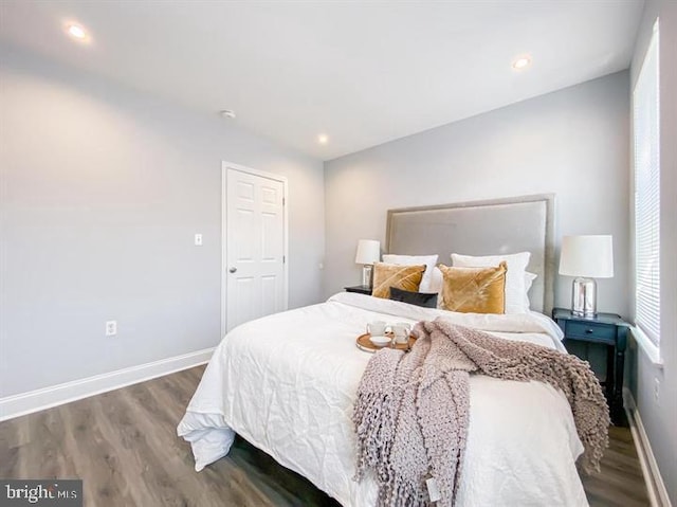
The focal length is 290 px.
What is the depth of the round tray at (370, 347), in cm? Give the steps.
Opposite edges: (355, 342), (414, 343)
True size ≈ 28.8 cm
Apparent size = √((414 − 355)² + (343 − 342)²) = 59 px
Depth = focal length × true size ÷ apparent size = 290 × 28.8 ÷ 59 = 141.6 cm
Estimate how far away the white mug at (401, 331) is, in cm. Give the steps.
Opposite edges: (400, 322), (400, 343)
True size ≈ 10.7 cm
Apparent size = 343 − 322 = 21 px
Depth = focal length × true size ÷ apparent size = 290 × 10.7 ÷ 21 = 147.8 cm
